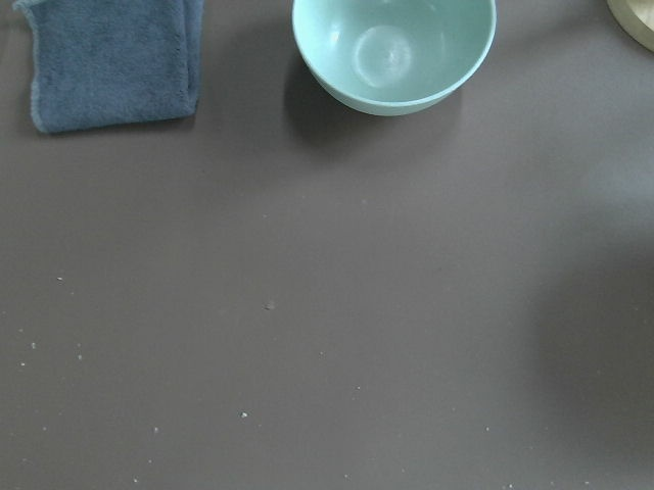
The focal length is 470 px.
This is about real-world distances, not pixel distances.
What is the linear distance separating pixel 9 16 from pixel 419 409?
445mm

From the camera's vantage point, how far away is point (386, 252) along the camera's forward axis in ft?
1.128

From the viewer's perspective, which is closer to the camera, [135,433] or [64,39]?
[135,433]

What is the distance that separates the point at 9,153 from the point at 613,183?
0.457 m

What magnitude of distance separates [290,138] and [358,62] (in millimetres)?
76

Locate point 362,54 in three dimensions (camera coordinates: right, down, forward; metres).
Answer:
(0.026, -0.143, 0.357)

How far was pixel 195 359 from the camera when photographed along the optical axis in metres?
0.335

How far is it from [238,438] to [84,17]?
0.341 metres

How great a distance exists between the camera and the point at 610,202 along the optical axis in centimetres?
34.5

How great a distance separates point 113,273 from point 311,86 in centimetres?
20.4

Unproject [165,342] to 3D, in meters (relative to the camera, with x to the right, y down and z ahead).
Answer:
(-0.117, 0.071, 0.338)

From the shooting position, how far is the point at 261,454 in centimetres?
32.4

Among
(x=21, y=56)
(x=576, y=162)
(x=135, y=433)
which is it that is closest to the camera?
(x=135, y=433)

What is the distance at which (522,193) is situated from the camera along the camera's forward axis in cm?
34.8

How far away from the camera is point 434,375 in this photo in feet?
1.080

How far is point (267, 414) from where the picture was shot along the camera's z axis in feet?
1.076

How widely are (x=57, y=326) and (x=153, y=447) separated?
0.368 ft

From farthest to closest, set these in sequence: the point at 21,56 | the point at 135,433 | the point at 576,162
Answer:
the point at 21,56, the point at 576,162, the point at 135,433

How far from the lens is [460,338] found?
333mm

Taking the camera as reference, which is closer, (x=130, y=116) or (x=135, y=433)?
(x=135, y=433)

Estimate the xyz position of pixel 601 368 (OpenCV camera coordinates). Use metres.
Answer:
(0.189, 0.086, 0.327)

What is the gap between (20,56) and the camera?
377mm
